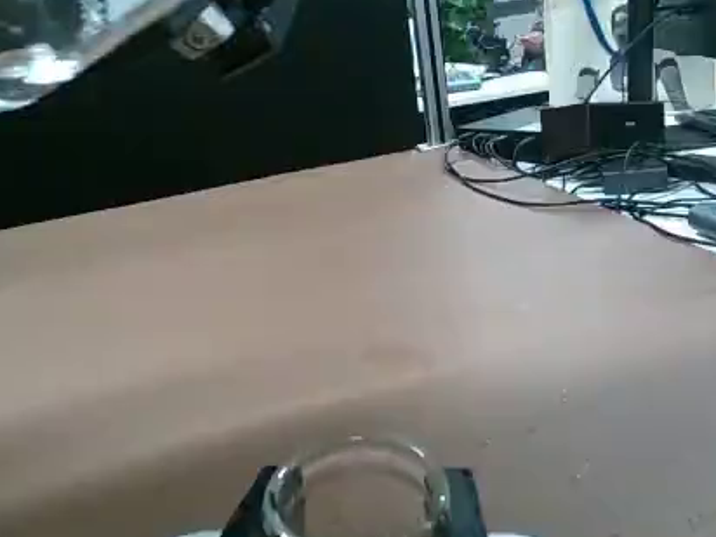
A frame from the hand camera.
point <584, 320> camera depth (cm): 55.3
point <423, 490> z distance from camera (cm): 15.0
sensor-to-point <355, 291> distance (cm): 69.5
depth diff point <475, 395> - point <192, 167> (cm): -77.2
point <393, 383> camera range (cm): 50.8
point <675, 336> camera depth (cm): 50.5
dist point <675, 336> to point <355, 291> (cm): 31.4
